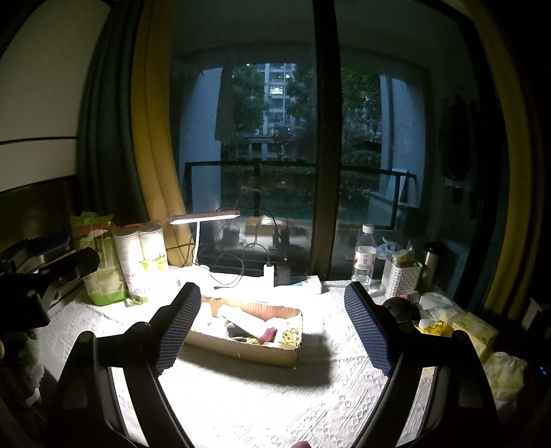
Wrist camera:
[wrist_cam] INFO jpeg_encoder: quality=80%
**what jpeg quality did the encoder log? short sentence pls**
The encoder logged a JPEG quality of 80%.

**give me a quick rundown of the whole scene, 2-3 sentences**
A light speckled table sits in front of tall windows with dark and yellow curtains, with trees and a building visible outside. On it are an open box of mixed items, a lit lamp, two white cylinders, a clear bottle, and a cluster of bags and other things on the right. Black gripper parts show along the bottom and left edges.

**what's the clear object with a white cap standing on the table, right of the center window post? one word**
bottle

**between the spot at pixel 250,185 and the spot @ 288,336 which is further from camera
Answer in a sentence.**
The spot at pixel 250,185 is more distant.

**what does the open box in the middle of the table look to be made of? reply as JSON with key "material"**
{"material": "cardboard"}

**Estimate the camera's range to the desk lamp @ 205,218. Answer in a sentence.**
That's 0.430 metres.

